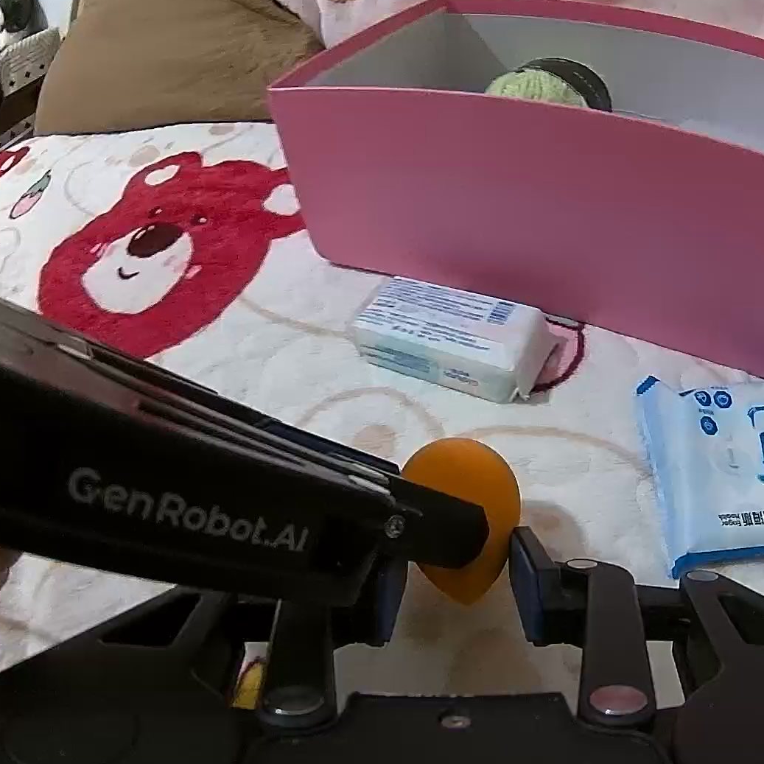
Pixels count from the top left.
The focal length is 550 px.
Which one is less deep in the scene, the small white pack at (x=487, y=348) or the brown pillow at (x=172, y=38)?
small white pack
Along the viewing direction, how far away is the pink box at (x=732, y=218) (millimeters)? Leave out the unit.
173
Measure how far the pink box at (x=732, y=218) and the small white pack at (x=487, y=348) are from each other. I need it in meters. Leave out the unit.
0.110
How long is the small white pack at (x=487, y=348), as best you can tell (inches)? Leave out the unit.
3.3
